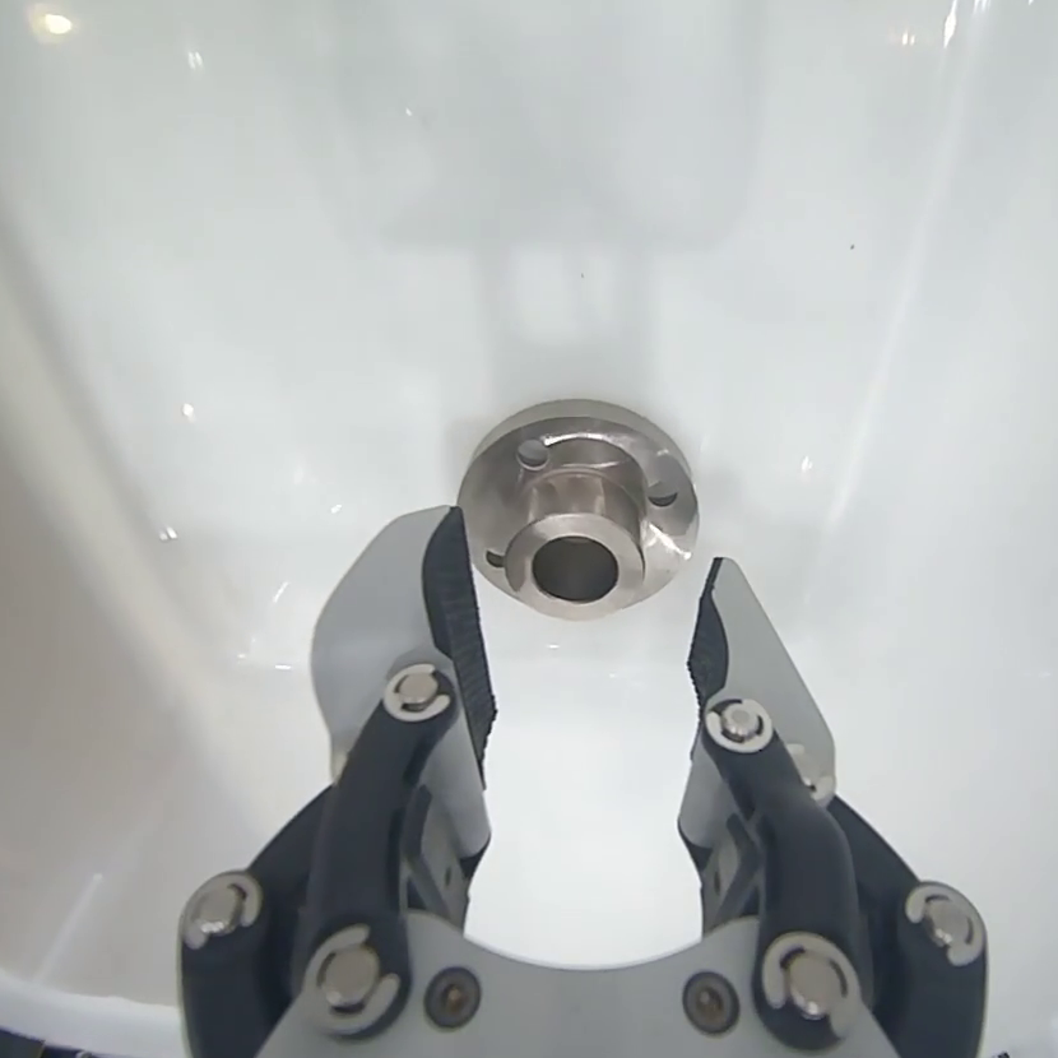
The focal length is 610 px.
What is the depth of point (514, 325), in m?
0.120
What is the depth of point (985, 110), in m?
0.096
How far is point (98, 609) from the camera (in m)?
0.153
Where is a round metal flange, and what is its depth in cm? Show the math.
Position in the image: (576, 497)
Endpoints: (551, 403), (608, 614)
Size in the image = sqrt((608 - 551)**2 + (614 - 403)**2) = 219 px
Real size ~ 4.7 cm
Depth = focal length * real size / size in the image = 610 * 4.7 / 219 = 13.1 cm
